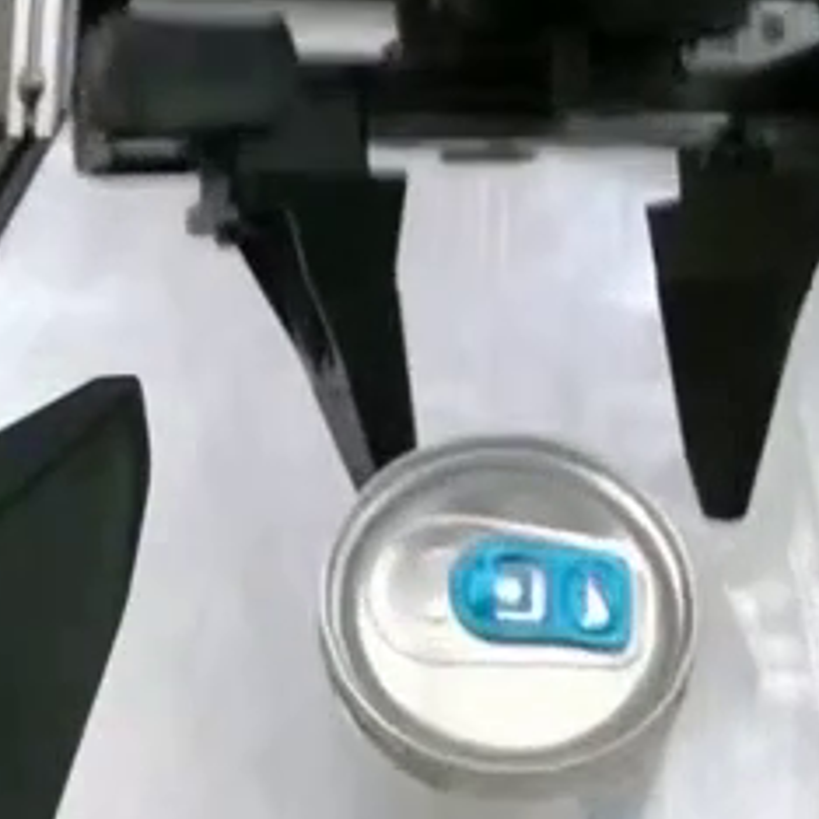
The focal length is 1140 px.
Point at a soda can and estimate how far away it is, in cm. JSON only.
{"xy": [509, 635], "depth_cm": 15.4}
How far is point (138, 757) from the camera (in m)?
0.28
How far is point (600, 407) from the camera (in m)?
0.35
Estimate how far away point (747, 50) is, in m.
0.23
